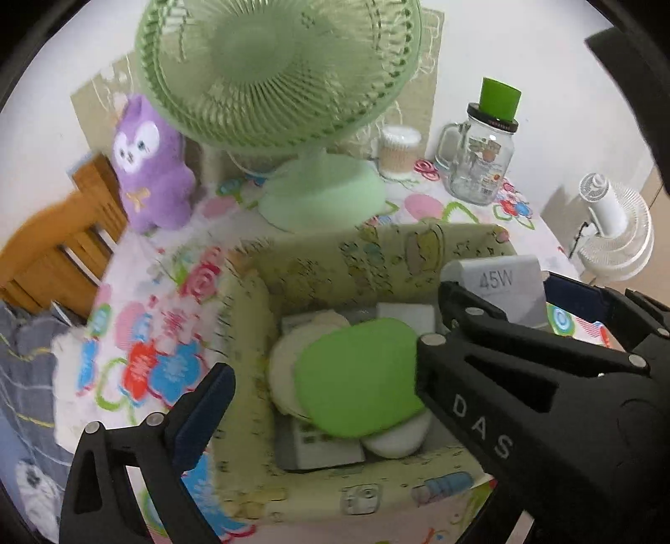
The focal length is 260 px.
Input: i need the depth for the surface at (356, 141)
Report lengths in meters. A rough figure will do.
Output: Approximately 0.37 m.
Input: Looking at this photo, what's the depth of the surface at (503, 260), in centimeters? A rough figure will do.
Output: About 11 cm.
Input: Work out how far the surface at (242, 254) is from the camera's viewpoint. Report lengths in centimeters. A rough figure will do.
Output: That's 15 cm.
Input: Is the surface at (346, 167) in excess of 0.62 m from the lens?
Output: nope
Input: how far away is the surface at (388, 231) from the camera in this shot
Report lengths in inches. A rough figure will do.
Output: The depth is 6 in.
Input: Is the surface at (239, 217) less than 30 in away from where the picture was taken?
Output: yep
